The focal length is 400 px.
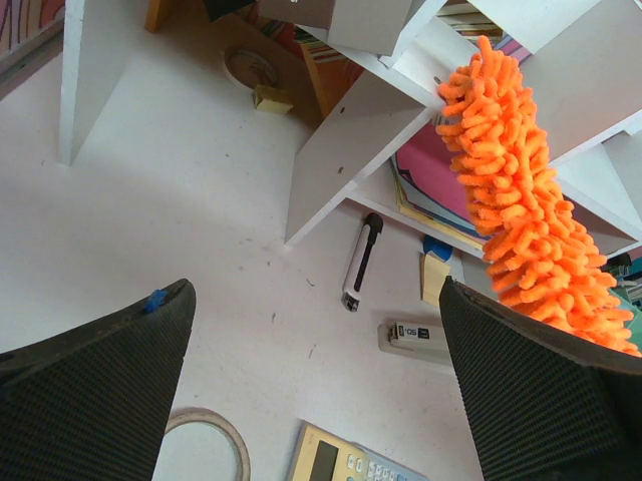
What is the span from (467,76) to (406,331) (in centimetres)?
29.1

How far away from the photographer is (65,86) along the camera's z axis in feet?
0.957

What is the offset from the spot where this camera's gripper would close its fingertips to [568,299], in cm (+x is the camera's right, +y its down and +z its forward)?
(15.5, 1.9, 9.3)

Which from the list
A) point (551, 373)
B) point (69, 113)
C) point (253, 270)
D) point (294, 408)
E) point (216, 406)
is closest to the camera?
point (551, 373)

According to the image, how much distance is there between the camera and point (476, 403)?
0.114 metres

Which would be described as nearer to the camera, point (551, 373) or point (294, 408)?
point (551, 373)

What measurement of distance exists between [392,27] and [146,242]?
0.290m

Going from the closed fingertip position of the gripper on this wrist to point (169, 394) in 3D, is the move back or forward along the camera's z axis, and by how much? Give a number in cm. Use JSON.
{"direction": "back", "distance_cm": 2.6}

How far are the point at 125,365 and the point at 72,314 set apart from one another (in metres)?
0.275

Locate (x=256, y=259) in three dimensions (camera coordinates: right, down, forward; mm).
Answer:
(-73, 21, 442)

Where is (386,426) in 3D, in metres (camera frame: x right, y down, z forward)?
(0.072, 0.205, 0.430)

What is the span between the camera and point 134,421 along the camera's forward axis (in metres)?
0.101

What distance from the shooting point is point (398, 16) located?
0.756 feet

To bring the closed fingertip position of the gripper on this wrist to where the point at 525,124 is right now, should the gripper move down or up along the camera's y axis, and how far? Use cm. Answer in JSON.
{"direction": "up", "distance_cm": 9.8}

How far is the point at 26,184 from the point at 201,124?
204 mm

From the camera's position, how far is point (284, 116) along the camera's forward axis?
58.5cm

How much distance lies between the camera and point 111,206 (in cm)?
38.1

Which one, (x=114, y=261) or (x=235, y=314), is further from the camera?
(x=235, y=314)

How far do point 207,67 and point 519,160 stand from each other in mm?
448

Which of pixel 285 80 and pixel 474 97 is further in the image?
pixel 285 80

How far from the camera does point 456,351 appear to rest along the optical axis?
0.130 metres

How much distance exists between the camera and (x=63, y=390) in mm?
74

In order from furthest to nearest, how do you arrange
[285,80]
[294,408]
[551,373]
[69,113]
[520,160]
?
[285,80] > [294,408] > [69,113] > [520,160] > [551,373]

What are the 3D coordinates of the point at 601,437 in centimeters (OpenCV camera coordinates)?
(4.6, 3.3, 6.4)

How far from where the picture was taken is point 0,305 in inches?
11.78

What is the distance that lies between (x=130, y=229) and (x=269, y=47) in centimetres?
42.1

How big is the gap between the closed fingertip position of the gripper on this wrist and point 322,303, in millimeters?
318
